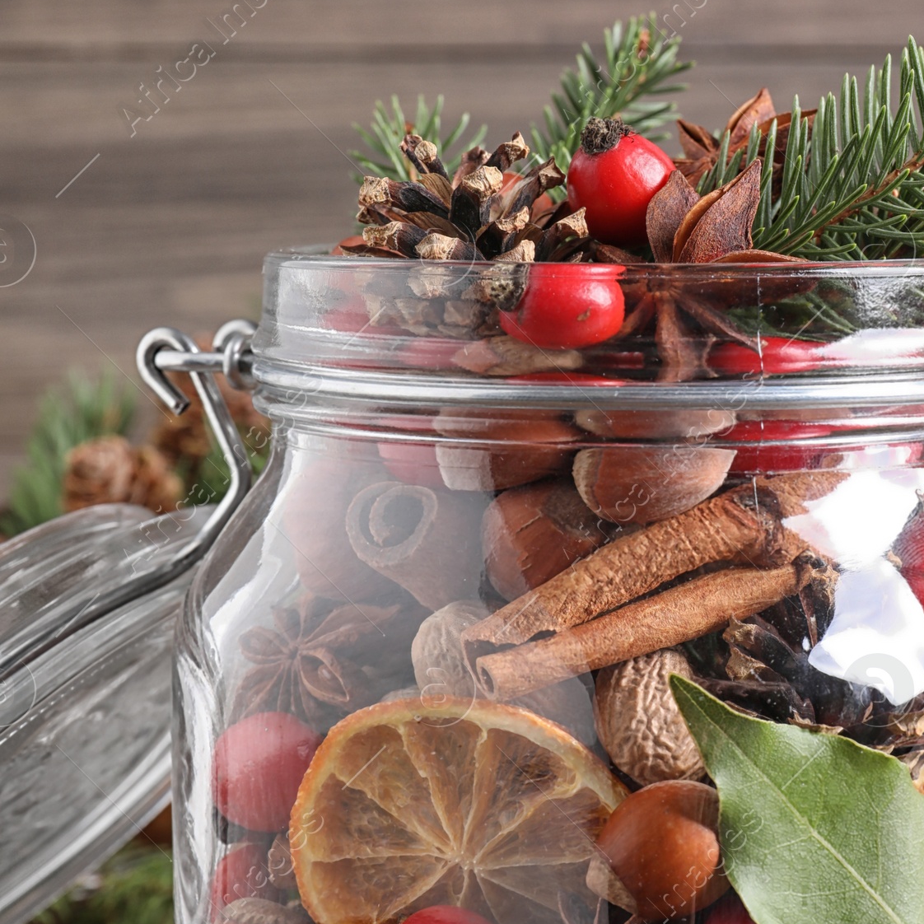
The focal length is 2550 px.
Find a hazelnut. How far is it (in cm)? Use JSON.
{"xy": [649, 478], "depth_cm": 29.8}
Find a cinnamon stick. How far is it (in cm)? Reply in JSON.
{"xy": [660, 557], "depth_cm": 29.9}
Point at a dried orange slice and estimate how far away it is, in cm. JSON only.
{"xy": [447, 819], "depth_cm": 30.1}
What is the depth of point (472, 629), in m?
0.299
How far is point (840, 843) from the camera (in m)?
0.297
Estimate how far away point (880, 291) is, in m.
0.304
